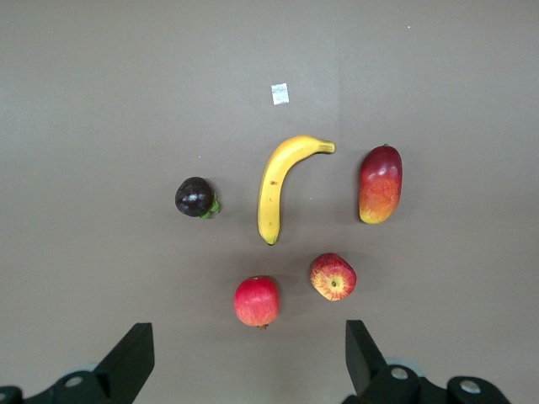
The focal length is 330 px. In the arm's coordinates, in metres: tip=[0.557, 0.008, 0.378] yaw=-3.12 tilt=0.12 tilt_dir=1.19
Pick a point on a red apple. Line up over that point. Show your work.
Red apple: at (333, 277)
Spot straight below the gripper: (276, 200)
Gap right in the picture ≈ 0.087 m
Gap up in the picture ≈ -0.116 m
Picture right, in the arm's axes = (cos(yaw), sin(yaw)) = (cos(-3.12), sin(-3.12)) = (-1.000, -0.022)
Picture up, in the arm's axes = (-sin(yaw), cos(yaw)) = (0.022, -1.000)
Move = gap right · picture right + gap up · picture up = 0.087 · (-1.000, -0.022) + (-0.116) · (0.022, -1.000) = (-0.090, 0.114) m
Target = tip + move = (0.557, 0.008) + (-0.090, 0.114) = (0.467, 0.122) m
Distance to move = √((-0.090)² + 0.114²) = 0.145 m
Lined up to begin with (within 0.02 m)? 0.145 ≥ 0.02, so no
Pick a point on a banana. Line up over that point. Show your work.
Banana: at (300, 146)
Spot straight below the gripper: (276, 200)
Gap right in the picture ≈ 0.038 m
Gap up in the picture ≈ 0.081 m
Picture right, in the arm's axes = (cos(yaw), sin(yaw)) = (cos(-3.12), sin(-3.12)) = (-1.000, -0.022)
Picture up, in the arm's axes = (-sin(yaw), cos(yaw)) = (0.022, -1.000)
Move = gap right · picture right + gap up · picture up = 0.038 · (-1.000, -0.022) + 0.081 · (0.022, -1.000) = (-0.036, -0.082) m
Target = tip + move = (0.557, 0.008) + (-0.036, -0.082) = (0.521, -0.074) m
Distance to move = √((-0.036)² + (-0.082)²) = 0.090 m
Lined up to begin with (within 0.02 m)? 0.090 ≥ 0.02, so no
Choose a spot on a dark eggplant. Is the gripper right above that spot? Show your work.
Dark eggplant: at (197, 201)
Spot straight below the gripper: (276, 200)
Gap right in the picture ≈ -0.118 m
Gap up in the picture ≈ 0.004 m
Picture right, in the arm's axes = (cos(yaw), sin(yaw)) = (cos(-3.12), sin(-3.12)) = (-1.000, -0.022)
Picture up, in the arm's axes = (-sin(yaw), cos(yaw)) = (0.022, -1.000)
Move = gap right · picture right + gap up · picture up = -0.118 · (-1.000, -0.022) + 0.004 · (0.022, -1.000) = (0.118, -0.001) m
Target = tip + move = (0.557, 0.008) + (0.118, -0.001) = (0.675, 0.007) m
Distance to move = √(0.118² + (-0.001)²) = 0.118 m
Lined up (within 0.02 m)? 0.118 ≥ 0.02, so no
